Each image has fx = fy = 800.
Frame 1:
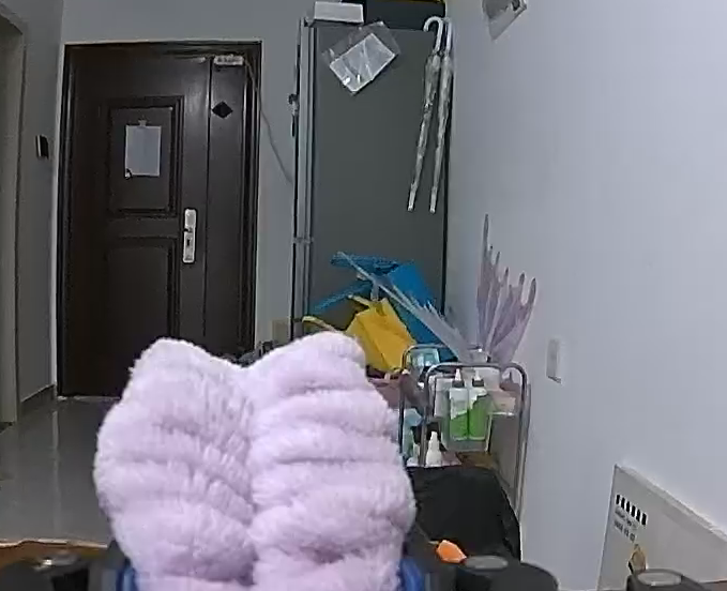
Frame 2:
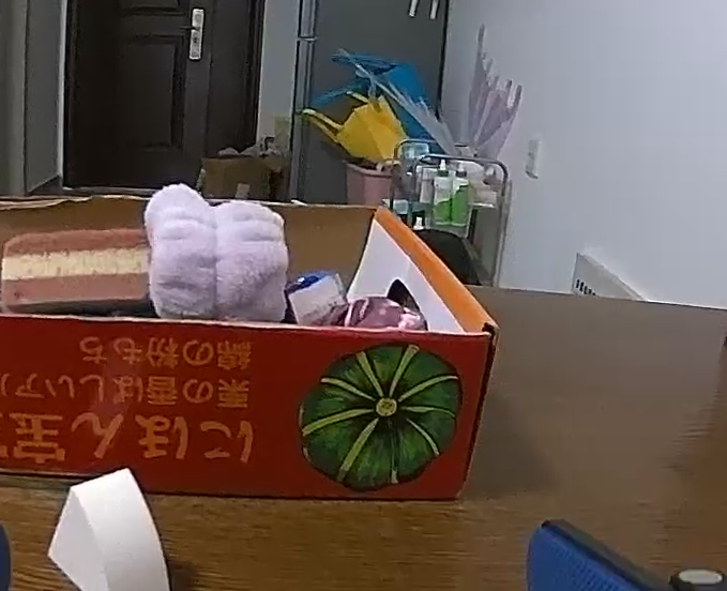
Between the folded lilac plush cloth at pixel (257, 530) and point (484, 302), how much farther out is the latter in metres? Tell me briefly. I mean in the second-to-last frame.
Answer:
2.24 m behind.
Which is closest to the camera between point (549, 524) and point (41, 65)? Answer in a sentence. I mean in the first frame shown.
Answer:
The closer one is point (549, 524).
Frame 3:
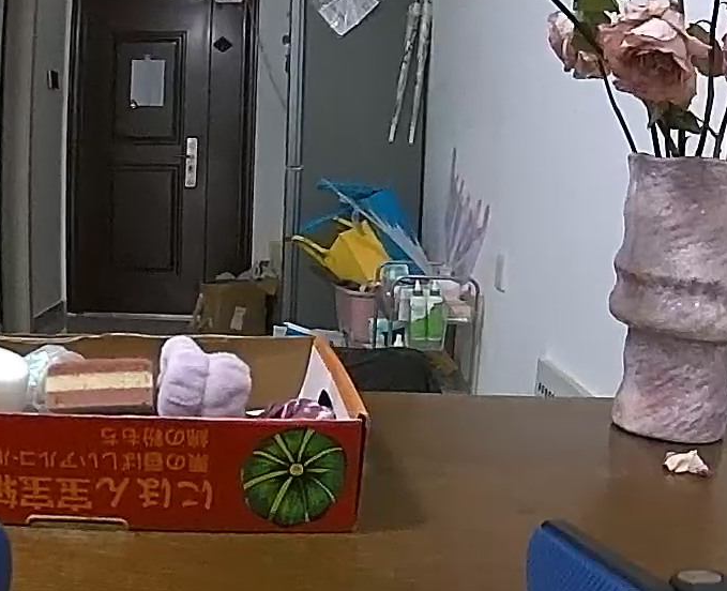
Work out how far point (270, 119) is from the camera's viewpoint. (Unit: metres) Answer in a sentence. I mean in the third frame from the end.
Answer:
I'd say 4.56 m.
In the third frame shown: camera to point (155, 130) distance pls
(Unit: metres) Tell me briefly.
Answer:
4.76 m from the camera.
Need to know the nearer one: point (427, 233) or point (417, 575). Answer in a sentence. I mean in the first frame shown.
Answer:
Point (417, 575) is nearer.
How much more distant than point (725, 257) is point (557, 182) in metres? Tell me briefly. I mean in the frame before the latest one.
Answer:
0.69 m, approximately.
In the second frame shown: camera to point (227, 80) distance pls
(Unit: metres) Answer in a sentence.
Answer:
The depth is 4.60 m.
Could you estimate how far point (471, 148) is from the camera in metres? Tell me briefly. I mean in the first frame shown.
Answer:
2.58 m.
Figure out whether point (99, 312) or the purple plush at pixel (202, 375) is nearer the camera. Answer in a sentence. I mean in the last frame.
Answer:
That's the purple plush at pixel (202, 375).
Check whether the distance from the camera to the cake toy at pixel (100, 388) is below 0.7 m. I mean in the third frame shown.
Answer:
Yes.
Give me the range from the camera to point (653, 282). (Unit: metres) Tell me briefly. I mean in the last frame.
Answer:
Depth: 0.63 m.
